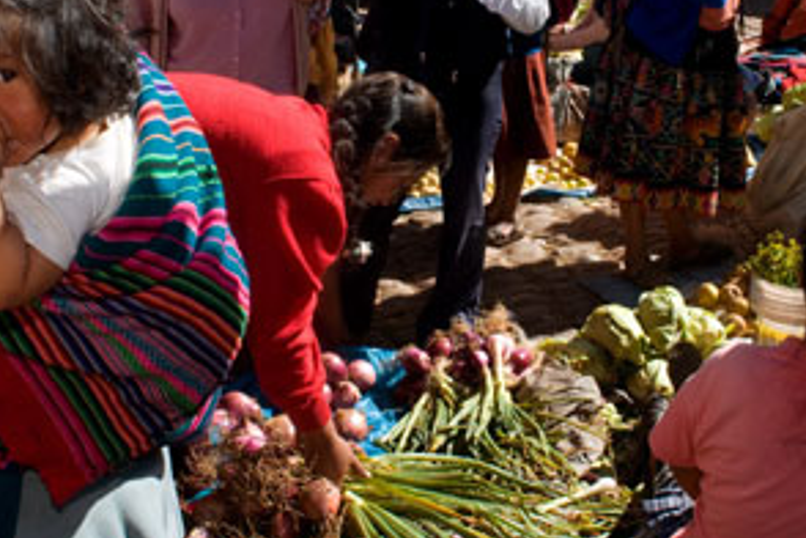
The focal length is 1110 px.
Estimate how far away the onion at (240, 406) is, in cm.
296.5
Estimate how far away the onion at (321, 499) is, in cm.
251.8
